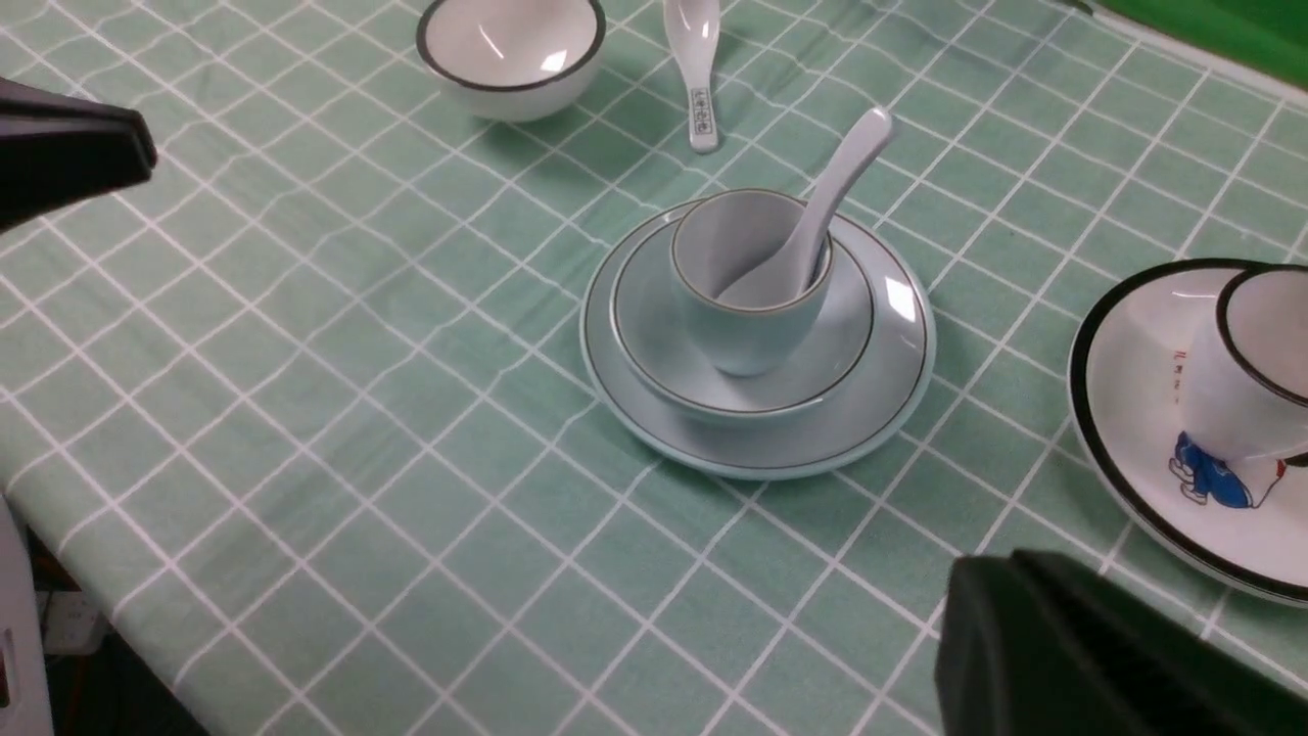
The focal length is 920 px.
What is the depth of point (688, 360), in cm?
47.6
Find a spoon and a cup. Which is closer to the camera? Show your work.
Spoon: at (683, 39), depth ≈ 61.4 cm
Cup: at (1247, 359), depth ≈ 39.7 cm
Depths: 39.7 < 61.4
Closer to the camera: cup
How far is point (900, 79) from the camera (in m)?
0.606
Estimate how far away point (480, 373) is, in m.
0.487
